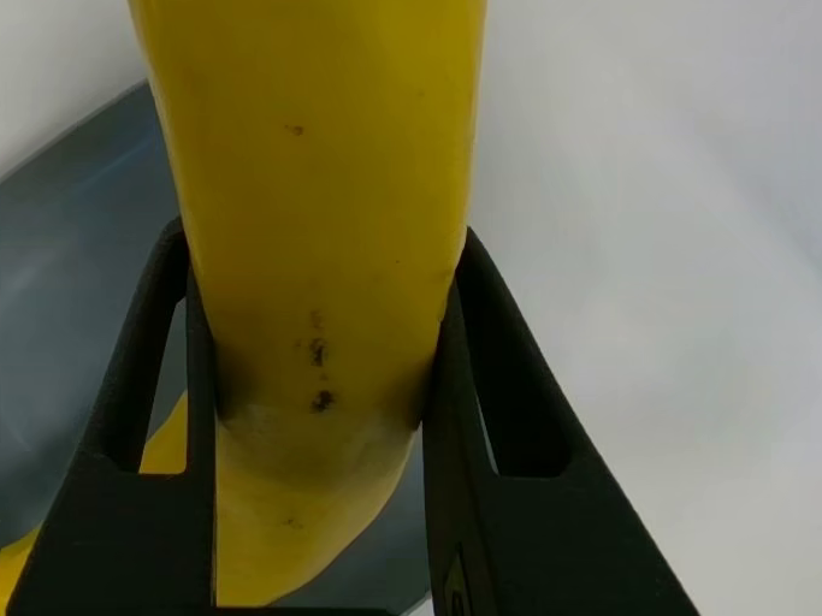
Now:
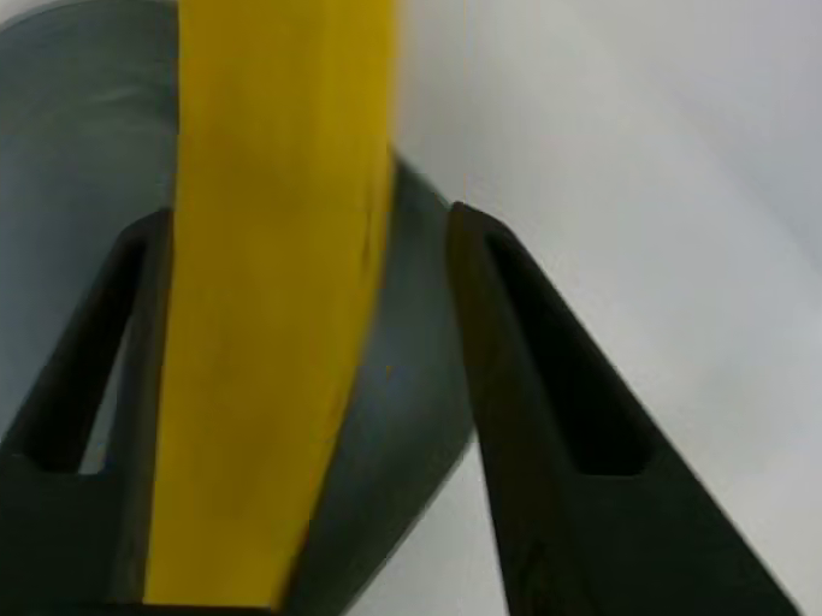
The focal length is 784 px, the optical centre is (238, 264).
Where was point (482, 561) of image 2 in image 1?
hidden
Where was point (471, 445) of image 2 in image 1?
hidden
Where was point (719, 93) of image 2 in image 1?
[745, 129]
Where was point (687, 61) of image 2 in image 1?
[715, 100]
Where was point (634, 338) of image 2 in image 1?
[663, 355]
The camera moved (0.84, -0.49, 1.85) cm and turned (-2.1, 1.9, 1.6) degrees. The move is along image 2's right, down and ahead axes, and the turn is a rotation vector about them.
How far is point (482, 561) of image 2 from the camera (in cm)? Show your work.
Same point in image 1: hidden, so can't triangulate
Estimated depth: about 19.0 cm
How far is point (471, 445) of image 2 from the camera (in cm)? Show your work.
Same point in image 1: hidden, so can't triangulate
Estimated depth: about 19.0 cm
